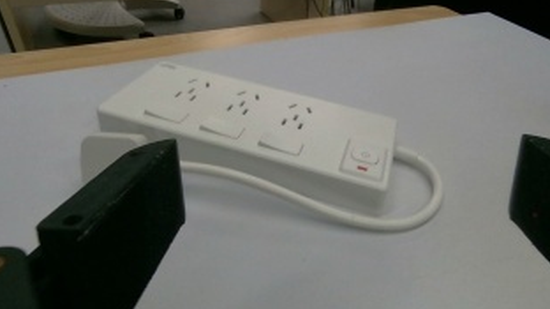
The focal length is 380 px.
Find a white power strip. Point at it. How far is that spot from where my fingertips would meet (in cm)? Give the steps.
Where the fingertips would meet: at (339, 158), depth ~ 11.4 cm
White power strip: at (302, 142), depth ~ 27.0 cm
Ahead = object depth - fingertip depth = 27.0 - 11.4 = 15.6 cm
Right of the fingertips ~ -1.3 cm
Down from the fingertips ~ -0.1 cm
Straight-line distance = sqrt(ahead**2 + right**2 + down**2) = sqrt(15.6**2 + (-1.3)**2 + (-0.1)**2) = 15.7 cm
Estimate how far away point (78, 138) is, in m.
0.283
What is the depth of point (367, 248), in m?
0.235
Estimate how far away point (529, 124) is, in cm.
37.3
